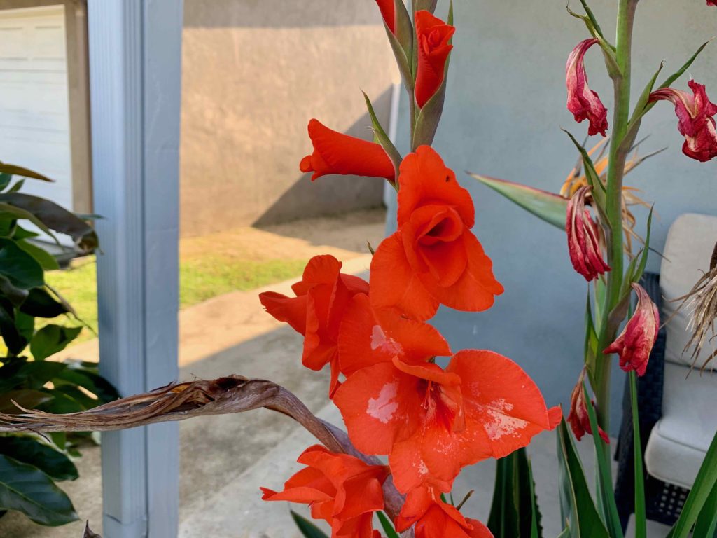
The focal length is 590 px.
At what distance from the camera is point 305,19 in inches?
269

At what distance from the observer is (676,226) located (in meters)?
2.13

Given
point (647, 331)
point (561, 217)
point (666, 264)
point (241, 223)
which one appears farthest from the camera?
point (241, 223)

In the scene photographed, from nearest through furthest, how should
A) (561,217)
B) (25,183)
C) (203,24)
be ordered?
(561,217), (25,183), (203,24)

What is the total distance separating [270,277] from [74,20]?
3768mm

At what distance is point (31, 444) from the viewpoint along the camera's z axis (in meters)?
1.30

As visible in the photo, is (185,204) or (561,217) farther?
(185,204)

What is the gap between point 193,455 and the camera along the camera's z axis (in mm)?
2379

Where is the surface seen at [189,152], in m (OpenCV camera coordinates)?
(-1.61, -1.11, 5.64)

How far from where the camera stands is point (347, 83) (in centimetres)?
782

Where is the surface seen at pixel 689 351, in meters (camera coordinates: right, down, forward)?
(1.11, 0.28, 1.99)

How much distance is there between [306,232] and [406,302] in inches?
259

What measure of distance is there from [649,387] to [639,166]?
95 centimetres

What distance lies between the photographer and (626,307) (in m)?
0.57

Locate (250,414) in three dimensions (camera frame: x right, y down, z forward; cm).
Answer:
(-50, 67, 273)

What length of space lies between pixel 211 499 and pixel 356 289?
6.16 feet

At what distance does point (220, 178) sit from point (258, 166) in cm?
64

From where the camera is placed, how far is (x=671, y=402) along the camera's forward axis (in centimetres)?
177

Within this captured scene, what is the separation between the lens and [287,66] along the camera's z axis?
669 cm

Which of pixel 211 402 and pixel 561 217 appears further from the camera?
pixel 561 217

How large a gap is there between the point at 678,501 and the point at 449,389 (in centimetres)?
184

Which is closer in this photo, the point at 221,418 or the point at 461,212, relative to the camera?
the point at 461,212

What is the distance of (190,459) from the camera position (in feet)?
7.70
